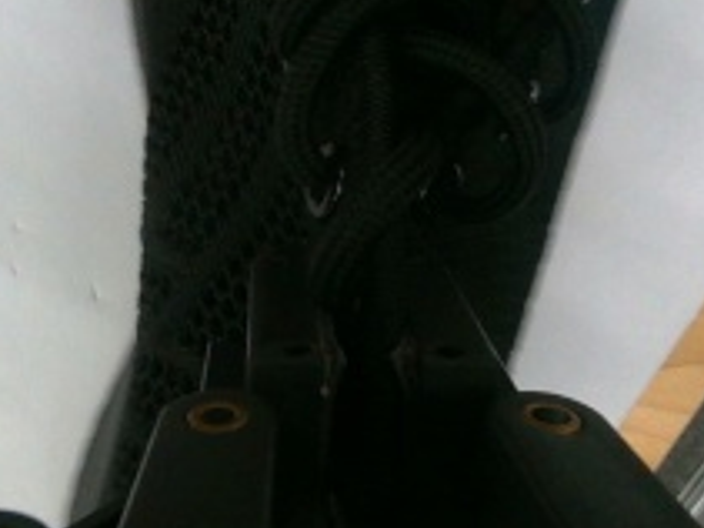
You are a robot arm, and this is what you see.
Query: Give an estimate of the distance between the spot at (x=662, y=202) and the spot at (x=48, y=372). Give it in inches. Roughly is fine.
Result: 7
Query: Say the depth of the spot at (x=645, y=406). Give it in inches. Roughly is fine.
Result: 9
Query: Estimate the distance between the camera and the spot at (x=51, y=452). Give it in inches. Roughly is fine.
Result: 7
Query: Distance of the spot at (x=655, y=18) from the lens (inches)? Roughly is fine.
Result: 7
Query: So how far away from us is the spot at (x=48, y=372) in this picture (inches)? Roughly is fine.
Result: 7
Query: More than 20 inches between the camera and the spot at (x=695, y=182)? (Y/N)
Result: N
